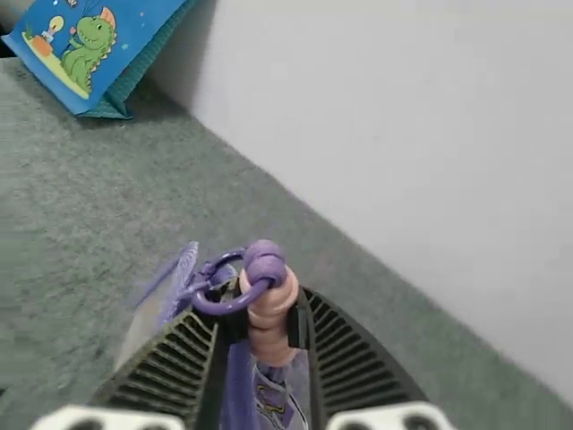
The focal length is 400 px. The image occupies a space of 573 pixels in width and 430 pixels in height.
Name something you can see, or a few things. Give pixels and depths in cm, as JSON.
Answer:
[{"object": "blue picture bag", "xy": [85, 45], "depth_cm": 50.4}]

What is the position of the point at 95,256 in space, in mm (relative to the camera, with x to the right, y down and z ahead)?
(-188, 39, 382)

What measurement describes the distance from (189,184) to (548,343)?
43.6 centimetres

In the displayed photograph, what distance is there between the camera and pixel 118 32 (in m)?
0.494

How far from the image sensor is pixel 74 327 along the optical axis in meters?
0.330

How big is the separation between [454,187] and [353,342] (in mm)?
363

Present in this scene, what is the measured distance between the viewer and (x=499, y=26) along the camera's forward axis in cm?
35.2

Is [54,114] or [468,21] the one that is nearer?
[468,21]

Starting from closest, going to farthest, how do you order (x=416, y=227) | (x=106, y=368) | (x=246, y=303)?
(x=246, y=303)
(x=106, y=368)
(x=416, y=227)

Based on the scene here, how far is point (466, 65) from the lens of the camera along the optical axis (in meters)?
0.377

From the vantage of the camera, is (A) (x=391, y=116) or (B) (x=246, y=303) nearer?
(B) (x=246, y=303)

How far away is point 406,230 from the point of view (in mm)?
475

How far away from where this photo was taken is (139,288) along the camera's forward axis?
14.71 inches

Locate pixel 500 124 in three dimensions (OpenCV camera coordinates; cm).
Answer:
(19.1, -8.5, 37.6)

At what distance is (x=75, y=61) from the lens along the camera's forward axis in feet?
1.655

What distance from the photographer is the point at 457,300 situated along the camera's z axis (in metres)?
0.471

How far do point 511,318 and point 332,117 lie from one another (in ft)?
0.979

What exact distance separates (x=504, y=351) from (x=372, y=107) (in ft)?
1.026
